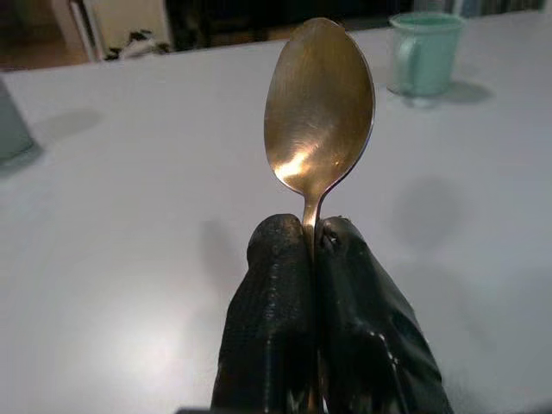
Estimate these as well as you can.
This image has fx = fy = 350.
Q: Do you think pixel (393,212) or the gold spoon at (319,103) is closer to the camera? Answer in a sentence.
A: I'd say the gold spoon at (319,103).
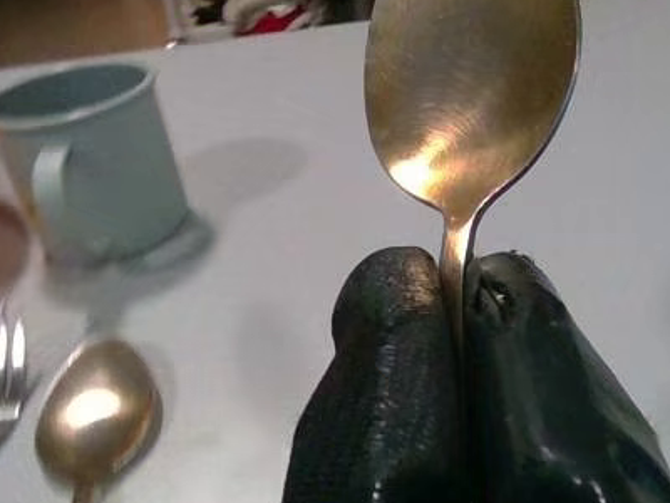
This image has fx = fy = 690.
Q: Do you think the gold metal spoon at (471,49) or the grey mug at (87,156) is closer to the camera? Answer in a sentence.
A: I'd say the gold metal spoon.
